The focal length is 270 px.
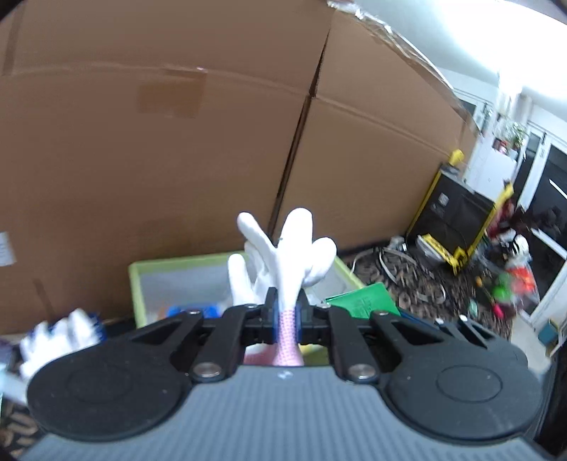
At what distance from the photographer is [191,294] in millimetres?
319

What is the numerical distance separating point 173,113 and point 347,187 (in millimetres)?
317

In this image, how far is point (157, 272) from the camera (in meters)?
0.293

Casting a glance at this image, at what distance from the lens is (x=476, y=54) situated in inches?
54.12

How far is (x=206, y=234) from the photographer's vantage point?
329 mm

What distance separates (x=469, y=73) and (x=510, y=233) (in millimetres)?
2278

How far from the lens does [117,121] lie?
19.0 centimetres

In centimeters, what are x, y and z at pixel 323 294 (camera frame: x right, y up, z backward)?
(6.3, -10.4, -41.8)

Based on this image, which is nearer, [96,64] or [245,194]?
[96,64]

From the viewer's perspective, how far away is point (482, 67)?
150.8cm

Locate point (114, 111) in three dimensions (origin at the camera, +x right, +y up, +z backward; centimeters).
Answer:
(-15.2, 10.7, -18.4)

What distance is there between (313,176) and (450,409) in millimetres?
369

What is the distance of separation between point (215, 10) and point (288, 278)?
0.812 feet

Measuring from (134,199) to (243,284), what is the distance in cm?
17.2

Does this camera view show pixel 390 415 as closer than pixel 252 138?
Yes

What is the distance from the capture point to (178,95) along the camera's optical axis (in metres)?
0.214

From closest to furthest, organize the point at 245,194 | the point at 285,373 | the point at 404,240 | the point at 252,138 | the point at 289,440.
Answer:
1. the point at 289,440
2. the point at 285,373
3. the point at 252,138
4. the point at 245,194
5. the point at 404,240

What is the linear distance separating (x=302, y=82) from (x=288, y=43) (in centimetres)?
5.6

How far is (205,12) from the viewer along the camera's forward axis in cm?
17.5

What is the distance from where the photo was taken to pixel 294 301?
0.134 m

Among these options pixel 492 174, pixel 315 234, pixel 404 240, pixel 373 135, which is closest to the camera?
pixel 373 135

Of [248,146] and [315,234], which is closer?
[248,146]

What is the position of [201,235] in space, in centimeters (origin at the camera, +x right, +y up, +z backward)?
(-10.5, -0.6, -32.6)
